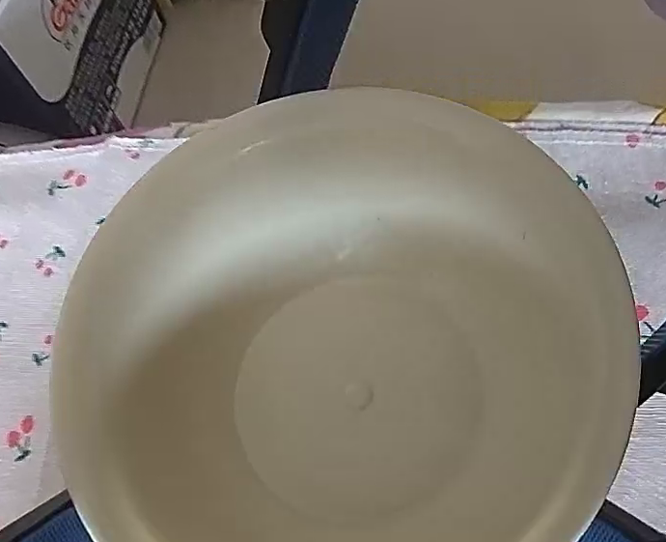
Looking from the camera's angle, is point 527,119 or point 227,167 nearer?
point 227,167

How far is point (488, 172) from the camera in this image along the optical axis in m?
0.121

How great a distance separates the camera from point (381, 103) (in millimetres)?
127

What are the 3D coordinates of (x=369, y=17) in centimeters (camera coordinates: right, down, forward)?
(4.0, -28.1, 76.3)

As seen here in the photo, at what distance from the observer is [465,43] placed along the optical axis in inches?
28.50

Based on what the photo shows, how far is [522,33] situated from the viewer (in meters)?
0.722

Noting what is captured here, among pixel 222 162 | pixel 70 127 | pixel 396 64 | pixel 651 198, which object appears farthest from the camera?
pixel 396 64

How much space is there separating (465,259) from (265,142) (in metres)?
0.041

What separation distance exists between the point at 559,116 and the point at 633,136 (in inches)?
1.14

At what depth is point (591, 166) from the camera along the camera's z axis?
241mm

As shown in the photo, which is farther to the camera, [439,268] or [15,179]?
[15,179]

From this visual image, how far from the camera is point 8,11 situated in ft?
1.726

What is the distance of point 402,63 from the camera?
72.4cm

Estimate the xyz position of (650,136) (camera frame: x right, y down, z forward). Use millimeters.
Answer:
(115, -50, 240)

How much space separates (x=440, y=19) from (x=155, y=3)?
1.073ft

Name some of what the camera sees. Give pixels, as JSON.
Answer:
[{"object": "cream bowl", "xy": [345, 372]}]

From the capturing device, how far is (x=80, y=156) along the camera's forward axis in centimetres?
29.3

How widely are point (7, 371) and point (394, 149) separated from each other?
0.197 m
